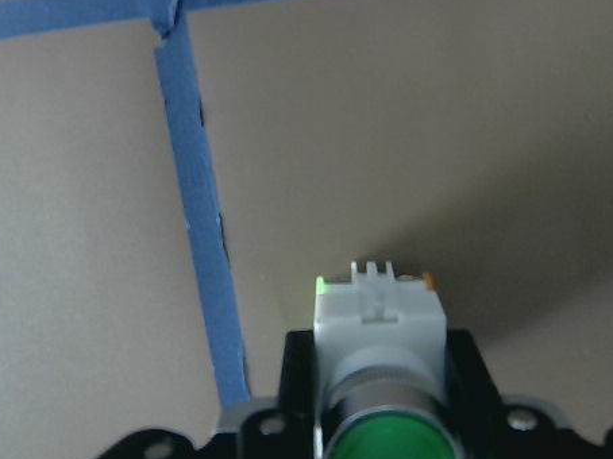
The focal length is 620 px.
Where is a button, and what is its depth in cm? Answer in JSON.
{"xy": [378, 323], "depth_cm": 13.7}
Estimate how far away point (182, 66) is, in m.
0.166
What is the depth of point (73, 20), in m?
0.164
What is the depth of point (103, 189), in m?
0.172
